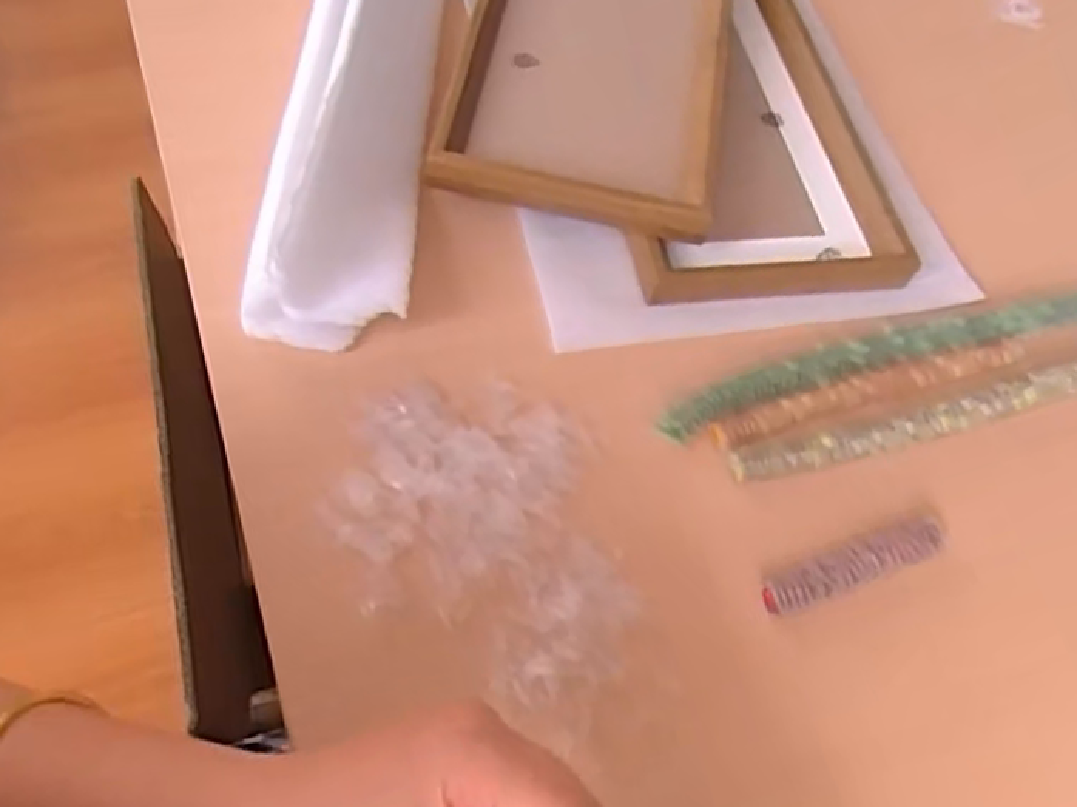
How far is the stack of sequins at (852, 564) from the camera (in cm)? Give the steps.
Endpoints: (762, 602), (942, 526)
True size ≈ 8.7 cm
Apparent size = sqrt((942 - 762)^2 + (602 - 526)^2) = 195 px
Focal length ≈ 1030 px
Distance from the camera = focal length * true size / apparent size = 1030 * 8.7 / 195 = 46.0 cm
